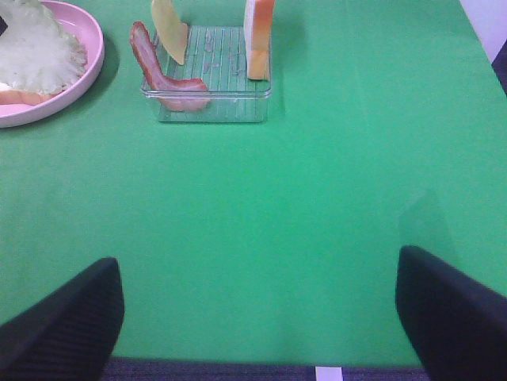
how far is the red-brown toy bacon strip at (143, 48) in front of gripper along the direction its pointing 12.7 in
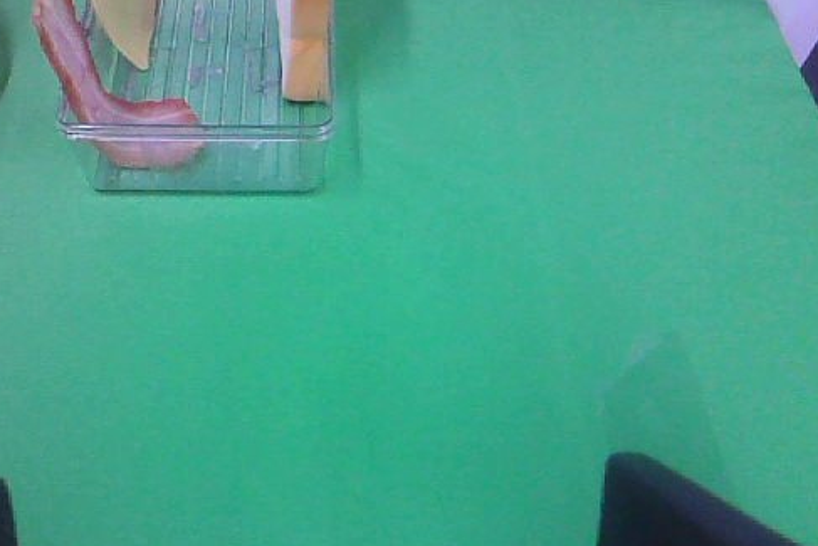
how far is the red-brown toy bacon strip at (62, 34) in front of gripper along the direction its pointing 12.7 in
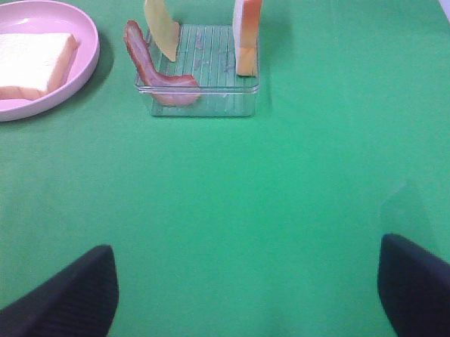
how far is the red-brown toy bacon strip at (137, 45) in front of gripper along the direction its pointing 12.7 in
